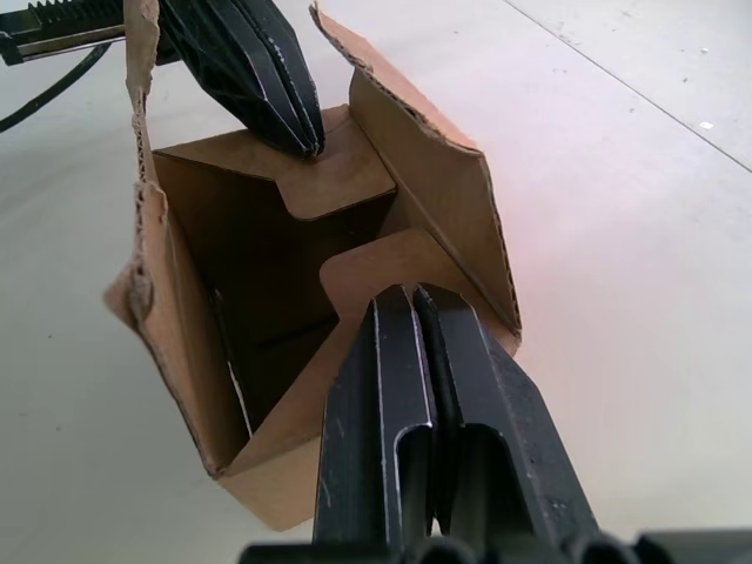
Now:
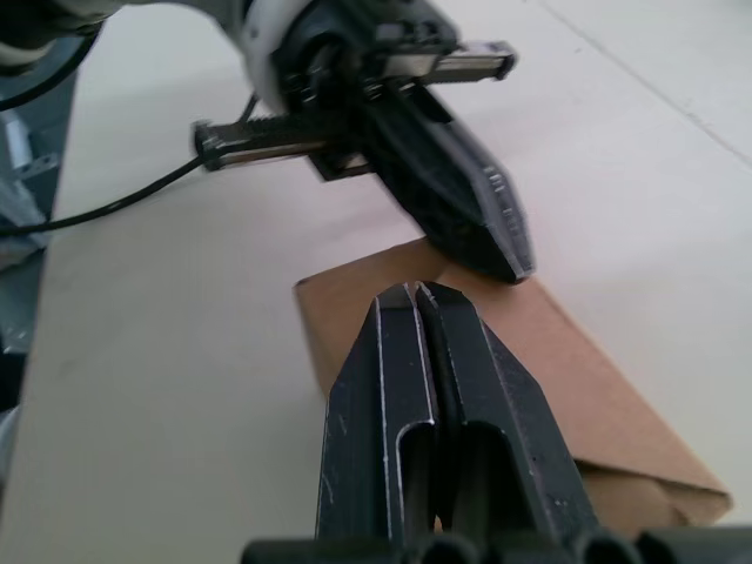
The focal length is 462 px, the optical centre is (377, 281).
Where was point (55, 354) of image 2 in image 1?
out of view
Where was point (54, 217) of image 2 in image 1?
out of view
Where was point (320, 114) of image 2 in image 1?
out of view
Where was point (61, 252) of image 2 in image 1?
out of view
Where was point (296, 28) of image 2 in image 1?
out of view
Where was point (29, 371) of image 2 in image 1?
out of view
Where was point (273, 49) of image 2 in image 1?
out of view
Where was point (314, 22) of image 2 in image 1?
out of view
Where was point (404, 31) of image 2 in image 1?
out of view
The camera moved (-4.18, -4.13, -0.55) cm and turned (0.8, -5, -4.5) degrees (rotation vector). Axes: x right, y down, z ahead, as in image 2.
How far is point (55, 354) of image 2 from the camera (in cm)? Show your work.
Same point in image 1: out of view, so can't triangulate
Estimated depth ≈ 21.0 cm
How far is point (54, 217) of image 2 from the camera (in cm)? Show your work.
Same point in image 1: out of view, so can't triangulate
Estimated depth ≈ 26.6 cm
